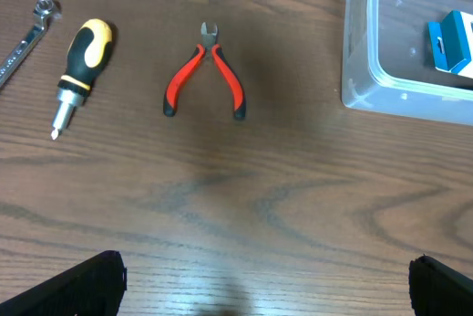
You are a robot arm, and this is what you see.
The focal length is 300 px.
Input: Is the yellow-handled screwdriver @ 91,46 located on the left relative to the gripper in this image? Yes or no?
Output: Yes
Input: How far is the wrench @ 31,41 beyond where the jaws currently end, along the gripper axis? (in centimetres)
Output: The wrench @ 31,41 is 23.8 centimetres ahead.
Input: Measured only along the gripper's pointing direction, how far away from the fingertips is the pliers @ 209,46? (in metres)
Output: I'd say 0.266 metres.
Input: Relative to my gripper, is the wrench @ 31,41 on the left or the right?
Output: My answer: left.
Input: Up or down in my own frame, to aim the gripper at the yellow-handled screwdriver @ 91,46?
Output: You'd move up.
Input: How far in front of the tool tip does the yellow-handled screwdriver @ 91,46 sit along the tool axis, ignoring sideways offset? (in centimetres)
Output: 22.1 centimetres along the approach axis.
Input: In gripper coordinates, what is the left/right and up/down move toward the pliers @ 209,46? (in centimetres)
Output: The gripper should go 6.4 centimetres to the left and 4.7 centimetres up.
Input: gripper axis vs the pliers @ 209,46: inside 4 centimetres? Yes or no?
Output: No
